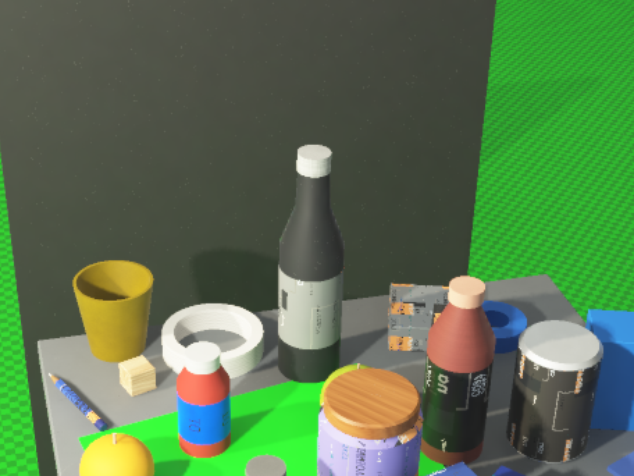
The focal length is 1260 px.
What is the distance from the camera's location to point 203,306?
4.193ft

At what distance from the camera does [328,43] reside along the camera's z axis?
1.451 meters

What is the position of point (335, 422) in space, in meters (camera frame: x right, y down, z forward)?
(0.014, 0.140, 0.957)

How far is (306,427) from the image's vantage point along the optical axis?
1150mm

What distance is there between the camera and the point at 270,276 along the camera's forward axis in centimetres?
158.8

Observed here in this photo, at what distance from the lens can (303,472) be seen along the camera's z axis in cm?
109.7

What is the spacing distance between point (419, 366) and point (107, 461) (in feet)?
1.141

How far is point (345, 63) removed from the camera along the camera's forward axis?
1.469 meters

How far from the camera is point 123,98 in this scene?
1418 millimetres

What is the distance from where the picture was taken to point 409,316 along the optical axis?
1.263 m

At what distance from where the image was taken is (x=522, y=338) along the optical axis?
1094mm

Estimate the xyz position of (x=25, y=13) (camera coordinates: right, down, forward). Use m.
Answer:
(-0.302, -0.233, 1.343)

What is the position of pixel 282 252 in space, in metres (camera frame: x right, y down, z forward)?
(-0.031, 0.013, 1.152)
